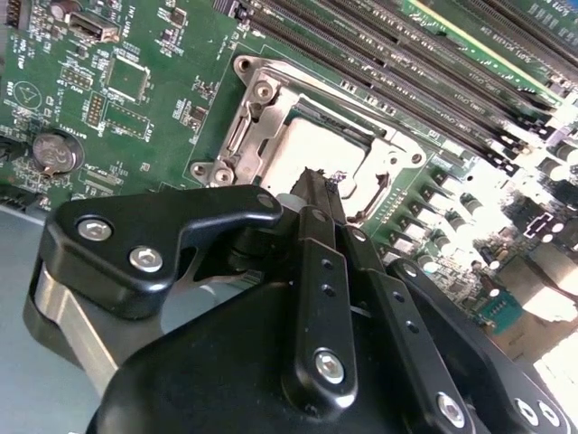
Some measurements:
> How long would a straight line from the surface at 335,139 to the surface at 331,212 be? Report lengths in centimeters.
Straight line: 4.6 cm.
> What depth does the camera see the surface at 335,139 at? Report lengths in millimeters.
The camera is 166 mm from the surface at 335,139.
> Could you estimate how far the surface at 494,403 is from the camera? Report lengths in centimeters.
It's about 8.1 cm away.
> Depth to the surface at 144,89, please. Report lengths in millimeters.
Close to 163 mm.
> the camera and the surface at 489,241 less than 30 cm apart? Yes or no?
Yes
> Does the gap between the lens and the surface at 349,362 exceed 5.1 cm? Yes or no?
Yes
